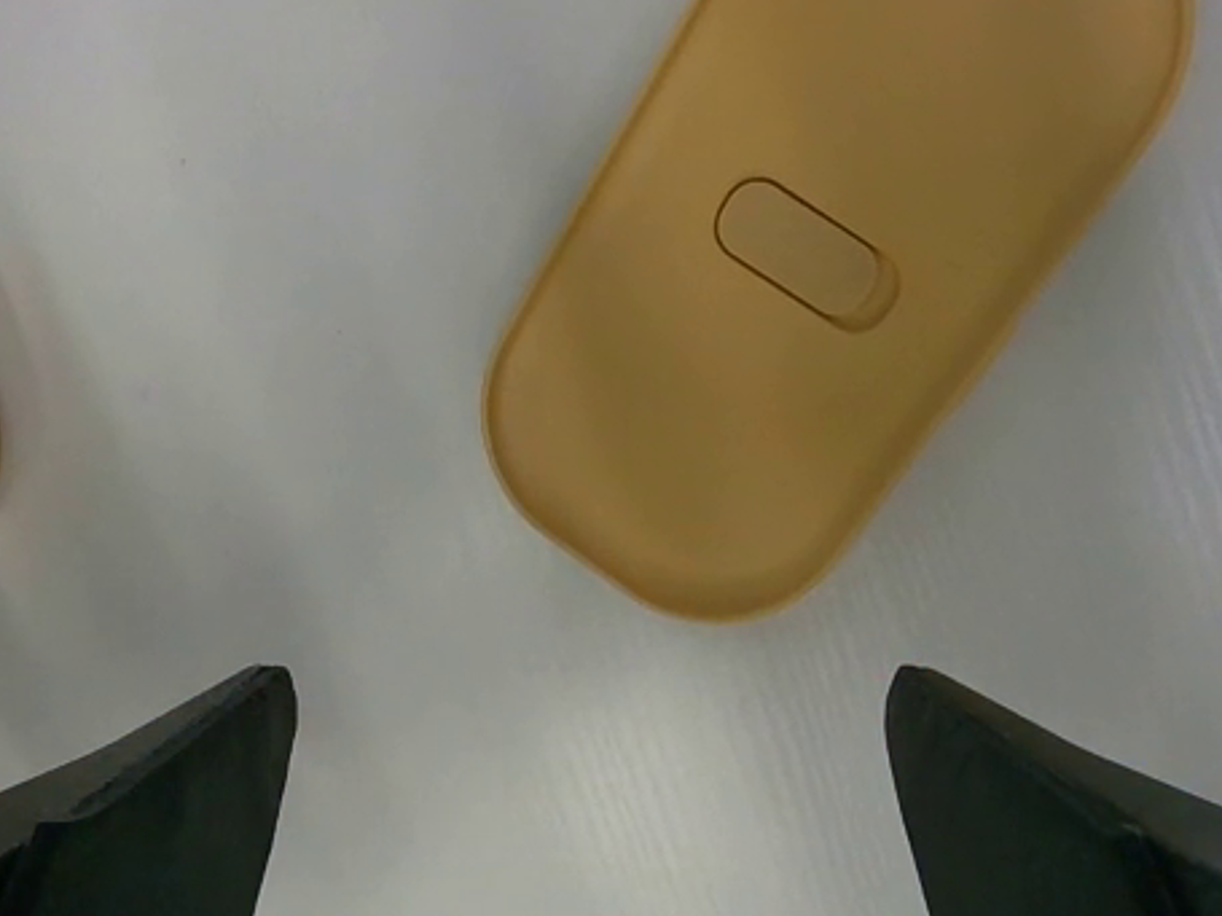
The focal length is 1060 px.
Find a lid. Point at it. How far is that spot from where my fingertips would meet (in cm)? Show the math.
Where the fingertips would meet: at (586, 694), depth ≈ 14.9 cm
Lid: at (844, 235), depth ≈ 24.3 cm
Ahead = object depth − fingertip depth = 24.3 − 14.9 = 9.4 cm
Right of the fingertips ≈ 5.9 cm
Down from the fingertips ≈ -9.4 cm
Total distance = √(ahead² + right² + down²) = √(9.4² + 5.9² + (-9.4)²) = 14.5 cm
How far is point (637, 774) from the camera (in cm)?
29.4
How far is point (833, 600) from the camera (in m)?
0.267
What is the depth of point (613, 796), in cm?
29.8
